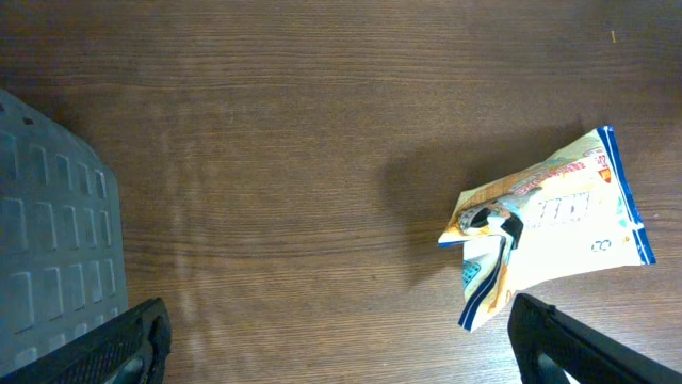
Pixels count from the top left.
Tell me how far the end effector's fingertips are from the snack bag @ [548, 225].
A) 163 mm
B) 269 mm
B)
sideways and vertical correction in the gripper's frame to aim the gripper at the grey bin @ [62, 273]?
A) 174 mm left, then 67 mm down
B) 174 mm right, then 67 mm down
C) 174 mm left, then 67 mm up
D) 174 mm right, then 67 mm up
A)
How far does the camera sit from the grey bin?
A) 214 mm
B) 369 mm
A)
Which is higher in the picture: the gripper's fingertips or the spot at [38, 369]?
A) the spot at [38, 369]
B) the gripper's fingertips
B)
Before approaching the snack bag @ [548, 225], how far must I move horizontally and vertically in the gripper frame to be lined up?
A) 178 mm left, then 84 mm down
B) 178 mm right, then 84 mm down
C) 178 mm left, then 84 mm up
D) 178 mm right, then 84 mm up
B)
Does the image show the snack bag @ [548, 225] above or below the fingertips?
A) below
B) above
B)
